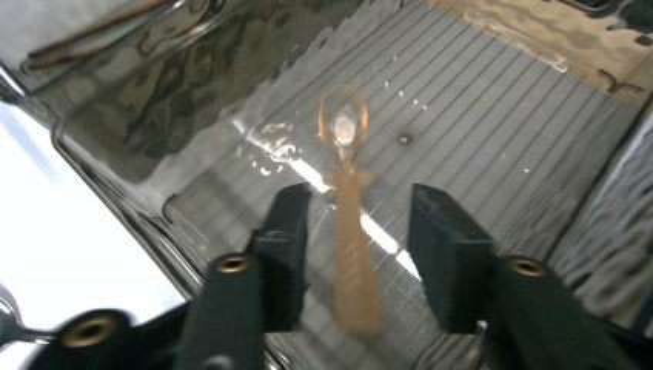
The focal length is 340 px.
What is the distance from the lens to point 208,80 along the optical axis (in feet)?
0.534

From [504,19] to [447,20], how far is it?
3.7cm

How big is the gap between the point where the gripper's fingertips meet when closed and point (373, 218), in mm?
68

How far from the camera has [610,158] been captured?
107mm

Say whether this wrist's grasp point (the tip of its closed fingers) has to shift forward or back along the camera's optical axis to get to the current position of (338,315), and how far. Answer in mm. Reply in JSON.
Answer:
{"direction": "forward", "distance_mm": 41}

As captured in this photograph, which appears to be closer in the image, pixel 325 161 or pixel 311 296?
pixel 311 296

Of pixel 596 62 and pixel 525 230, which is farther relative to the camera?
pixel 596 62

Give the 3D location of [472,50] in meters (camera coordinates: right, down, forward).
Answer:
(0.099, -0.092, 0.227)

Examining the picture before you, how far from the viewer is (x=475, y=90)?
0.695 ft

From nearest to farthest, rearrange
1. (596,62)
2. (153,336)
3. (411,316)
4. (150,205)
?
(153,336), (411,316), (150,205), (596,62)

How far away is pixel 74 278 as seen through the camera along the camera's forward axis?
0.172 metres

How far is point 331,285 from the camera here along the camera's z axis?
0.163 metres

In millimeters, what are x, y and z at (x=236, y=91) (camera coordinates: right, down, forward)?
(-48, -50, 181)

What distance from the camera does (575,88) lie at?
0.683 feet

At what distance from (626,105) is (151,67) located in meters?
0.261

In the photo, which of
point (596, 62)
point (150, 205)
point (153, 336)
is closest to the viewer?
point (153, 336)

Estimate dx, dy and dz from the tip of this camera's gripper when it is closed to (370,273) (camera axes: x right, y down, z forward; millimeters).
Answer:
(12, 35, 45)

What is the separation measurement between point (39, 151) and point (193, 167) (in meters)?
0.104

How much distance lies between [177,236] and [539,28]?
25.9 cm

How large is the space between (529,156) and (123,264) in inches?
8.99

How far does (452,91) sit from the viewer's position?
21.2 centimetres

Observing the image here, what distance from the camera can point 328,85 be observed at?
219mm

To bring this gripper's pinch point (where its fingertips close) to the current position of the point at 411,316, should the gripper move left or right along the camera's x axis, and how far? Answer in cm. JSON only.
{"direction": "right", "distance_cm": 3.1}

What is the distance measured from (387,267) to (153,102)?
134 millimetres

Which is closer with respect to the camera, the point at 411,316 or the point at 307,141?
the point at 411,316

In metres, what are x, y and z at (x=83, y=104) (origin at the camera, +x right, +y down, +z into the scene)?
(-0.097, -0.032, 0.133)

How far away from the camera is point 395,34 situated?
0.237 m
